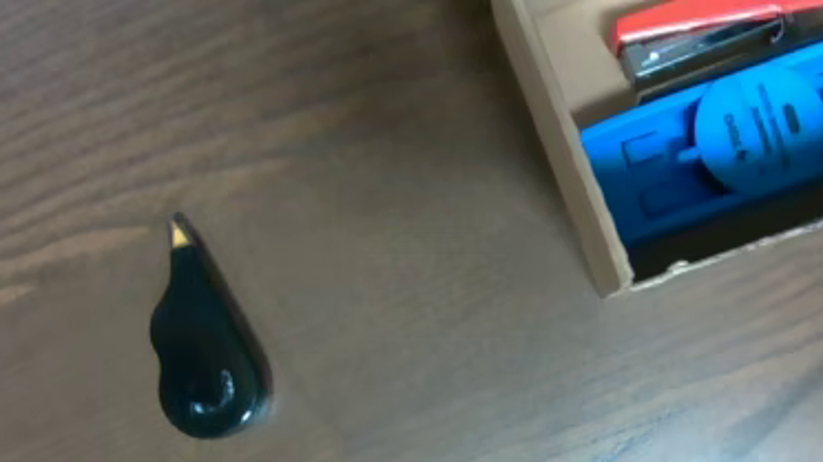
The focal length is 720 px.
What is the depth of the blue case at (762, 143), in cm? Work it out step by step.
Actual size ≈ 5.2 cm
Edges: (737, 72), (780, 191)
Size in the image = √((780 - 737)² + (191 - 72)²) = 127 px
Distance from the camera = focal length × actual size / size in the image = 720 × 5.2 / 127 = 29.5 cm
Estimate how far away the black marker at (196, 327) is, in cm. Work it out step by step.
Actual size ≈ 3.8 cm
Edges: (155, 348), (236, 308)
Size in the image = √((236 - 155)² + (348 - 308)²) = 90 px
Distance from the camera = focal length × actual size / size in the image = 720 × 3.8 / 90 = 30.4 cm
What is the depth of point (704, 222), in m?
0.30
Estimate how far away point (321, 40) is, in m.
0.33
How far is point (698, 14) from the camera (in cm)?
30.0
